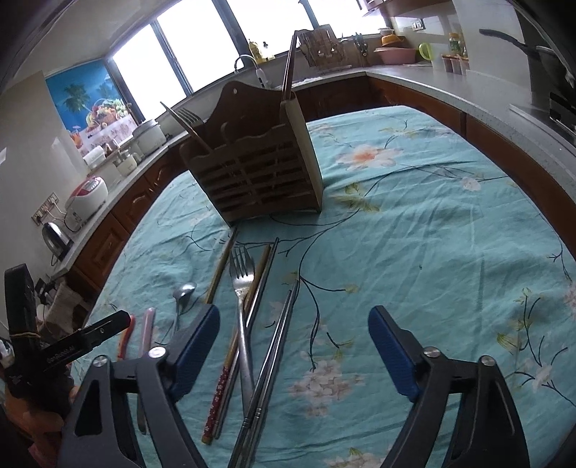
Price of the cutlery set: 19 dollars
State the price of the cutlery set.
19 dollars
Distance of the wooden utensil holder at (259, 173) from the lens?
The wooden utensil holder at (259, 173) has a depth from the camera of 23.2 cm.
How far into the scene is the spot at (122, 351), counting from the camera?
The depth of the spot at (122, 351) is 20.0 cm.
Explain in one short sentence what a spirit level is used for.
A spirit level is used to check whether a surface is perfectly horizontal or vertical.
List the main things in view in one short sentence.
A brown utensil holder, a fork, a spoon and several long thin sticks are on a table, with kitchen counters and windows behind.
Verify: the metal fork at (242, 281) has smaller depth from the camera than the spot at (246, 225). Yes or no?
Yes
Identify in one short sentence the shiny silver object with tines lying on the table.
It is a metal fork.
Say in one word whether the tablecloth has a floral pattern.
Yes
